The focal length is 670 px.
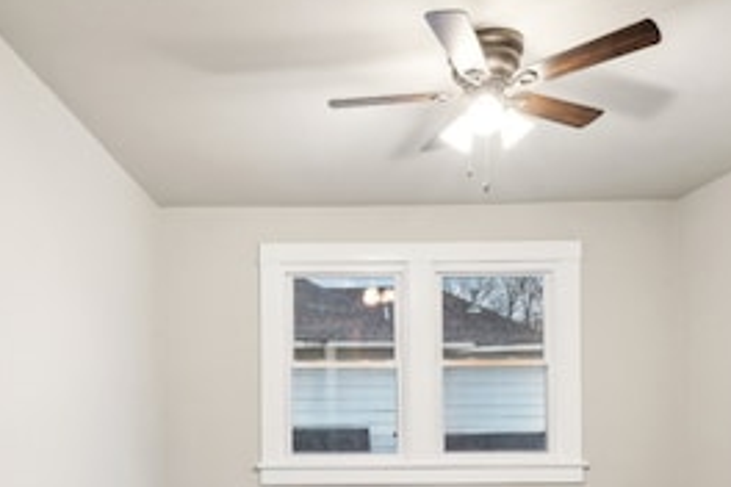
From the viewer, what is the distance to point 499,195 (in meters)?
4.26

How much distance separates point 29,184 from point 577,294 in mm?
3269

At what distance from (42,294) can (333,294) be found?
2205mm

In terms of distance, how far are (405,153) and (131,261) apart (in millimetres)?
1570

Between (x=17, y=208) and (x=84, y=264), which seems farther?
(x=84, y=264)

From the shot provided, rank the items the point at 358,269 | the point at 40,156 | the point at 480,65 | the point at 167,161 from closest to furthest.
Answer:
the point at 480,65 < the point at 40,156 < the point at 167,161 < the point at 358,269

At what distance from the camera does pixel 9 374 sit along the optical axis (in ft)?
6.92

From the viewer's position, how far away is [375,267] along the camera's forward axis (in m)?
4.38

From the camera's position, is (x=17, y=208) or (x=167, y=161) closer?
(x=17, y=208)

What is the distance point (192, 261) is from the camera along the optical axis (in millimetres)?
4274

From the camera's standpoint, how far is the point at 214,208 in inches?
171

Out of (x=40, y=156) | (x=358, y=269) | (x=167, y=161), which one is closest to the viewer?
(x=40, y=156)

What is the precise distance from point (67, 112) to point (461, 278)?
2575 mm

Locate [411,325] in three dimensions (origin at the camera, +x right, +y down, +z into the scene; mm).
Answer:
(272, 566, 4311)

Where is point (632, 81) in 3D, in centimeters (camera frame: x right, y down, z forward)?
(98, -56, 276)

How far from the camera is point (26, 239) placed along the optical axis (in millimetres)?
2331

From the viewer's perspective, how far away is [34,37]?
2266mm

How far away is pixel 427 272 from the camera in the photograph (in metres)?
4.36

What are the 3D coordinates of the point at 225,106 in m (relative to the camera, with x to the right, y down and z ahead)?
(-0.58, -0.51, 2.81)

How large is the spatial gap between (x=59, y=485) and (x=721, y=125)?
3.22 meters

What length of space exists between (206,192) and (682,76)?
2.47 metres

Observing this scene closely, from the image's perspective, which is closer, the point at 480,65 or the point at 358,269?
the point at 480,65

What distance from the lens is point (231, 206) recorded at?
432cm
